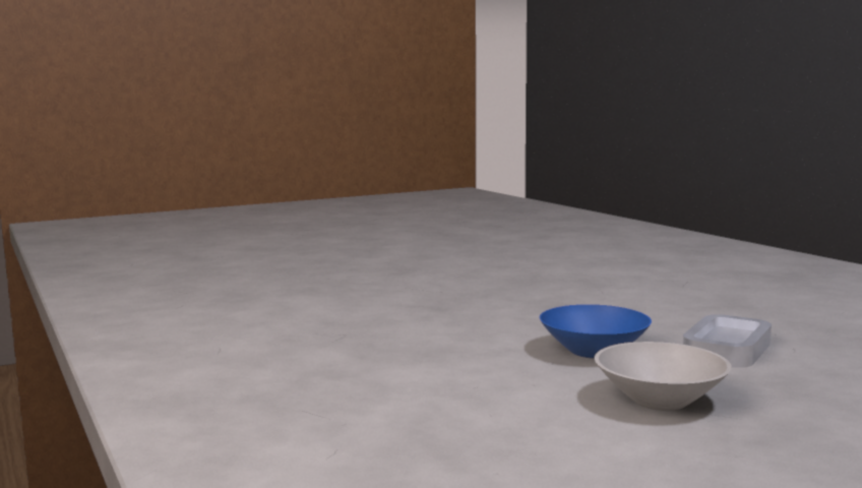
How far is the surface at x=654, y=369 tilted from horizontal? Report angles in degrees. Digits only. 44
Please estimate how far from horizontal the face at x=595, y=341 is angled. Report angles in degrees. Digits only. 51
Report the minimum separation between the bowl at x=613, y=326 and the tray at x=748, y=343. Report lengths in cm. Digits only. 2.6
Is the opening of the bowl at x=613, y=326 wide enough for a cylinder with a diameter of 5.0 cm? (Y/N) Y
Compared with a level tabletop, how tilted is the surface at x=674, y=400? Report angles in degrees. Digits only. 44
